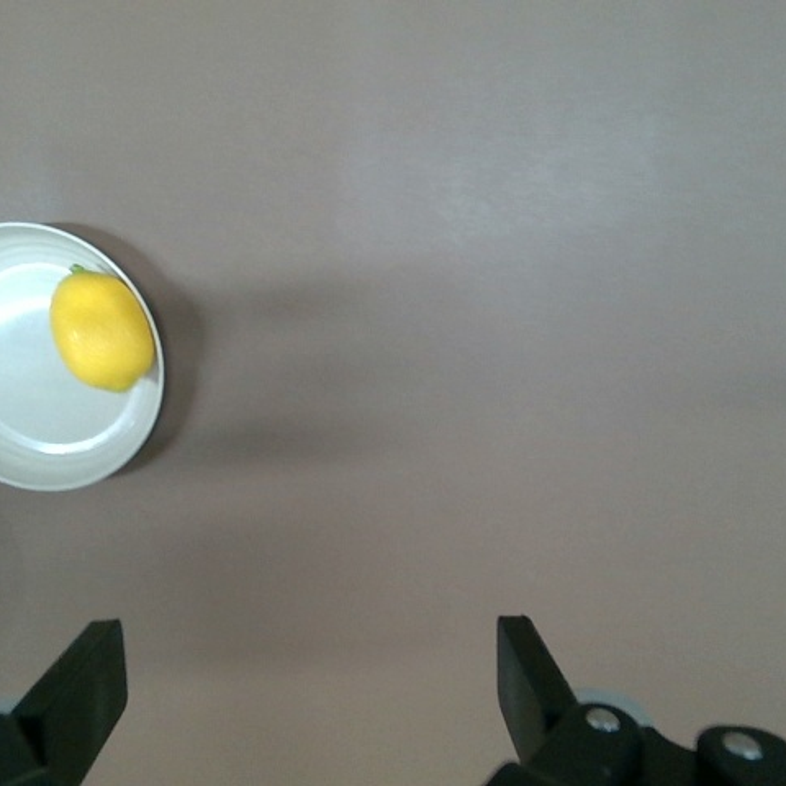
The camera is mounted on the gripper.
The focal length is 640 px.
I'm curious how wide the lemon seen at <102, 328> is.
roughly 6.0 centimeters

